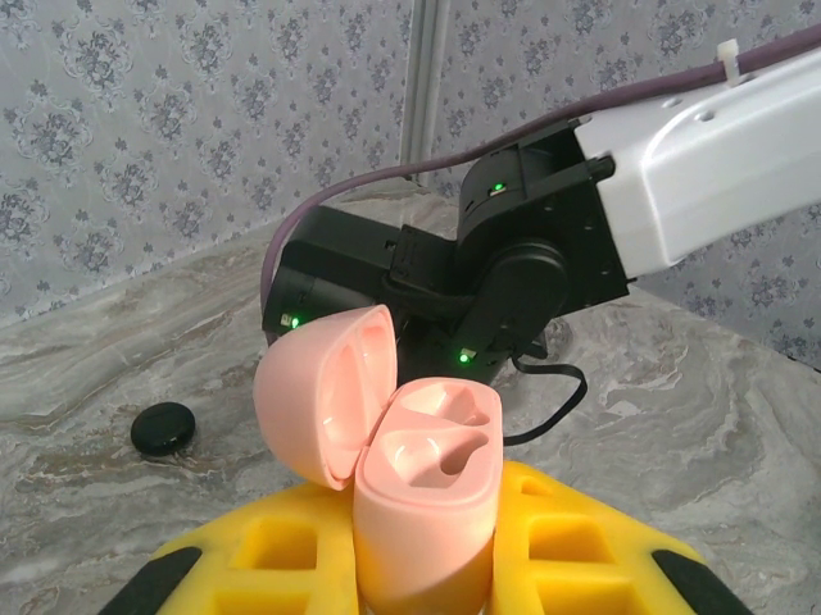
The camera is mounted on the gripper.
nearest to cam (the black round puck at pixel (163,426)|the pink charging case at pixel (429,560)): the pink charging case
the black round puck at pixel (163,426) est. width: 4.9 centimeters
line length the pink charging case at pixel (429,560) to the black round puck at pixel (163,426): 40.7 centimeters
